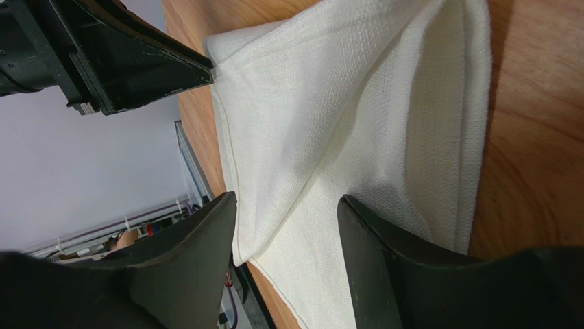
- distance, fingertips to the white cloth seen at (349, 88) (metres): 0.062
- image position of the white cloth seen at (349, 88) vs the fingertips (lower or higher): higher
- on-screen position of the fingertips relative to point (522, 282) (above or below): above
